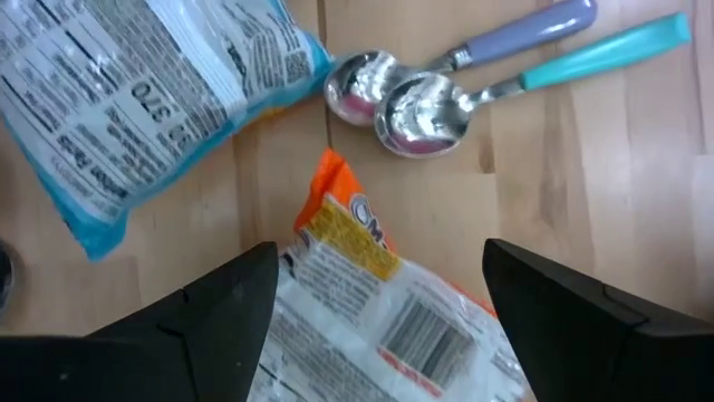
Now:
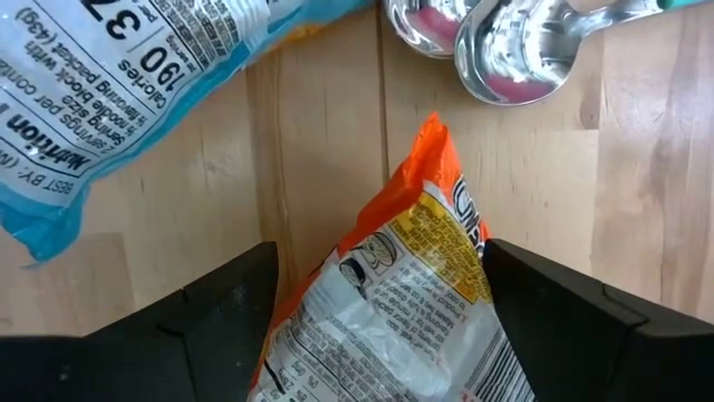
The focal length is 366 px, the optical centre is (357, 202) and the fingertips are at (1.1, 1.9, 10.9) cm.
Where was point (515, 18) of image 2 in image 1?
[410, 100]
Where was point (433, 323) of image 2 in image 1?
[351, 295]
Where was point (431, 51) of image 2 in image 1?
[358, 123]
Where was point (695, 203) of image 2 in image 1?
[579, 227]
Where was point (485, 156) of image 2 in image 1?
[410, 195]
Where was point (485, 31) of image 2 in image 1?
[392, 108]
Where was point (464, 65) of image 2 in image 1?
[380, 130]
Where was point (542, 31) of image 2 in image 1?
[435, 107]
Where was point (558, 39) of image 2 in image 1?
[450, 110]
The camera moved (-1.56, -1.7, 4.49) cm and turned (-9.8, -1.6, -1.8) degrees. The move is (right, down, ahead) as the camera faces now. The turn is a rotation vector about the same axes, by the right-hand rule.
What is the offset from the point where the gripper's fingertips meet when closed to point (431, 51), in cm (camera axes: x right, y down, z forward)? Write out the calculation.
Match in image 1: (358, 123)
Lens distortion: small
Without the rotation = (358, 123) rotated by (9.8, 1.6, 1.8) degrees = (372, 54)
Shift in x = 372 − 431 = -59 px
Pixels from centre = 372 − 357 = 15 px
Depth = (focal length × move right − pixels from centre × move ahead) / shift = (366 × (-1.56) − 15 × 4.49) / (-59) = (-570.96 − 67.35) / (-59) = -638.31 / (-59) = 10.8 cm
Right of the camera = (x − centre x) × depth / focal length = (431 − 357) × 10.8 / 366 = 2.2 cm
Down from the camera = (y − centre y) × depth / focal length = (51 − 202) × 10.8 / 366 = -4.5 cm
From the fingertips = (right, down, depth) − fingertips = (2.2, -4.5, 10.8) − (1.1, 1.9, 10.9) = (1.1, -6.4, -0.1) cm
Between the fingers? no
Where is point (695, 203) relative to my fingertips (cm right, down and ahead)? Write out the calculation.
Match in image 1: (579, 227)
Lens distortion: small
Without the rotation = (579, 227) rotated by (9.8, 1.6, 1.8) degrees = (594, 171)
Shift in x = 594 − 695 = -101 px
Pixels from centre = 594 − 357 = 237 px
Depth = (focal length × move right − pixels from centre × move ahead) / shift = (366 × (-1.56) − 237 × 4.49) / (-101) = (-570.96 − 1064.13) / (-101) = -1635.09 / (-101) = 16.2 cm
Right of the camera ≈ 15.2 cm
Down from the camera ≈ 0.1 cm
From the fingertips = (right, down, depth) − fingertips = (15.2, 0.1, 16.2) − (1.1, 1.9, 10.9) = (14.1, -1.8, 5.3) cm
Between the fingers? no
